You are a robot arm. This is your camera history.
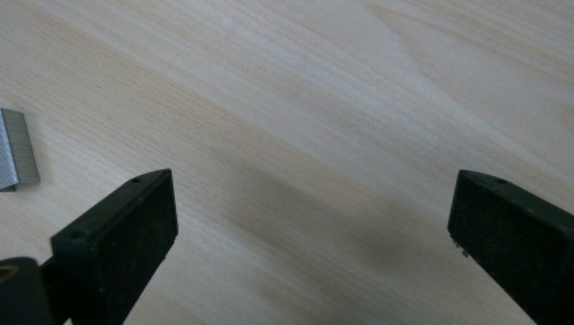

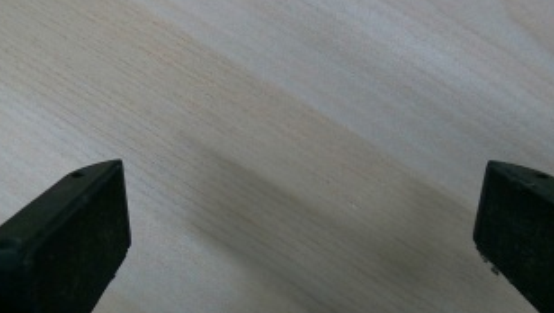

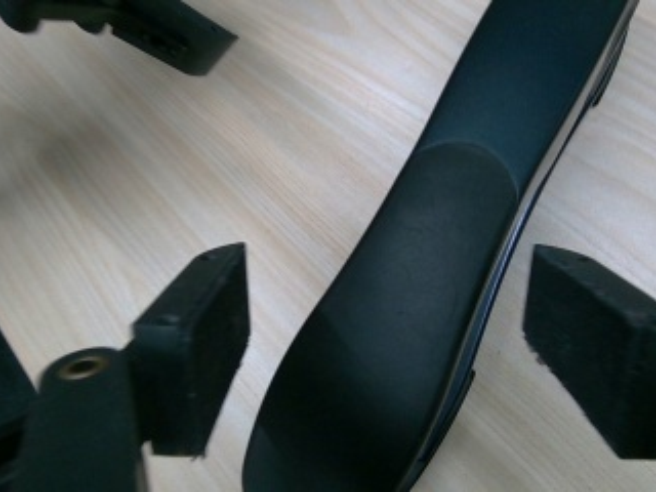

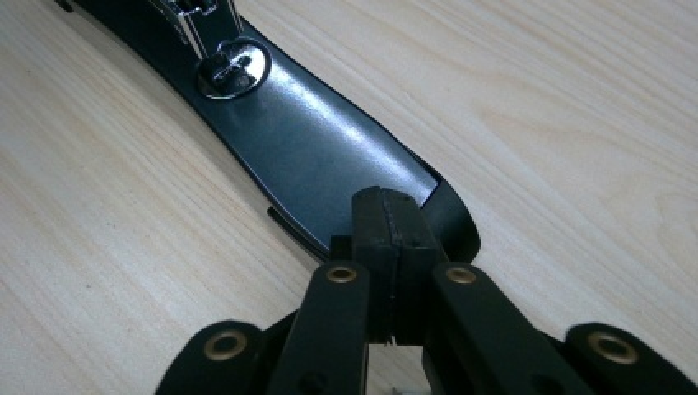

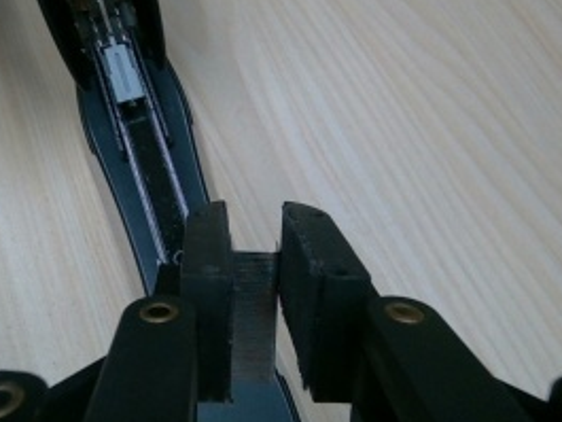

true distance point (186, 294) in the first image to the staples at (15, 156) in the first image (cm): 9.2
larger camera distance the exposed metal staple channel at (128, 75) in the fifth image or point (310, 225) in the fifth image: exposed metal staple channel at (128, 75) in the fifth image
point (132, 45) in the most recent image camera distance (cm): 20.0
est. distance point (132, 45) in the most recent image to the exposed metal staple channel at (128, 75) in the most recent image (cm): 1.6
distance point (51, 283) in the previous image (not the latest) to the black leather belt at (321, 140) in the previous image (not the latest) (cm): 10.3
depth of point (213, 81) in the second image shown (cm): 12.1
